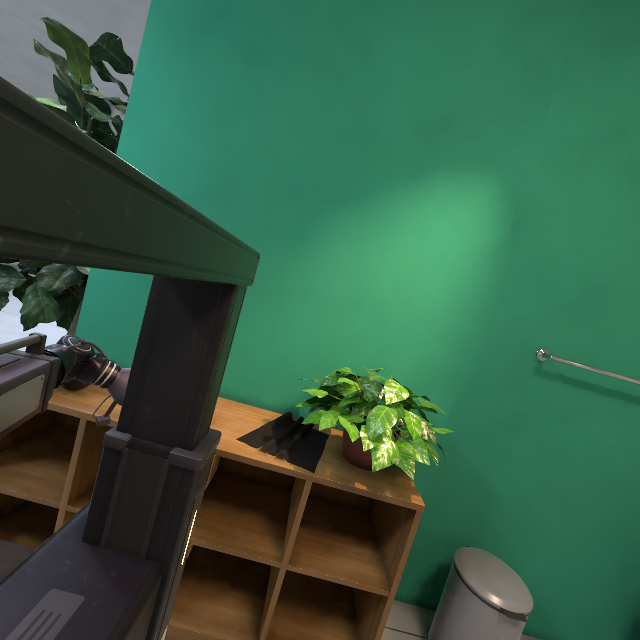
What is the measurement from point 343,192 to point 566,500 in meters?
1.514

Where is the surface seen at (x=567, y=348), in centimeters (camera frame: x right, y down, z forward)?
(96.3, 11.1, 125.8)

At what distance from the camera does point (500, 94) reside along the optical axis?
3.885 ft

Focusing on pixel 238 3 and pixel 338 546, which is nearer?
pixel 338 546

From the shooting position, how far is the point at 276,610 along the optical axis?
3.558ft

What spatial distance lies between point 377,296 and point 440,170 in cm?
52.1

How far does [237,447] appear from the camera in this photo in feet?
3.101

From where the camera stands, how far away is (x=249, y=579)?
45.95 inches

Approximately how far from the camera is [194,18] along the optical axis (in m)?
1.164

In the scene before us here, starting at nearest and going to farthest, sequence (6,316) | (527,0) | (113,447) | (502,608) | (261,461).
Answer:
1. (113,447)
2. (261,461)
3. (502,608)
4. (527,0)
5. (6,316)

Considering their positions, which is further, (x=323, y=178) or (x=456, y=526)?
(x=456, y=526)

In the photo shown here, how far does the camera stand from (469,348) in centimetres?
125.9

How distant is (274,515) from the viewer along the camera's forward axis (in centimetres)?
112.3

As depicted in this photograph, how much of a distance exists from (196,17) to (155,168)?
0.552 metres

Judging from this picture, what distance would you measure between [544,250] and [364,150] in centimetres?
77.9

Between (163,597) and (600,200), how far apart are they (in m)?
1.688

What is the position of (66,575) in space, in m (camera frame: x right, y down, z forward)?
(-0.281, 0.283, 0.359)

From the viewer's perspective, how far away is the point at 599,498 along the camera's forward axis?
1.307 metres

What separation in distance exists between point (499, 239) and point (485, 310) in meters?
0.273

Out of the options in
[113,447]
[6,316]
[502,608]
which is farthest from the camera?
[6,316]

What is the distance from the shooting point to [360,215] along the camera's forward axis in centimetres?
121.9

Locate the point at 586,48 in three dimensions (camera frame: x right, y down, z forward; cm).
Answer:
(96.5, -98.3, 117.1)

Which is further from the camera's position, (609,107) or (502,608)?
(609,107)
